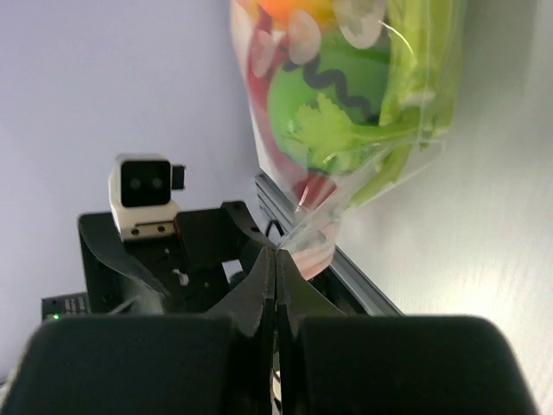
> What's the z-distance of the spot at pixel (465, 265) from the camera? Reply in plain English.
The spot at pixel (465, 265) has a depth from the camera of 21.9 cm.
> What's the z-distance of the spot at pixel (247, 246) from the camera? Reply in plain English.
The spot at pixel (247, 246) has a depth from the camera of 25.9 cm.
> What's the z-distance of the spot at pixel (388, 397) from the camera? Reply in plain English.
The spot at pixel (388, 397) has a depth from the camera of 3.0 cm.
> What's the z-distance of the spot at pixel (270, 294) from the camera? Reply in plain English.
The spot at pixel (270, 294) has a depth from the camera of 9.4 cm.
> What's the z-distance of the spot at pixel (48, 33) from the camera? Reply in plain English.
The spot at pixel (48, 33) has a depth from the camera of 48.9 cm.
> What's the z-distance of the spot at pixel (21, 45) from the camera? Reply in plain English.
The spot at pixel (21, 45) has a depth from the camera of 48.4 cm.
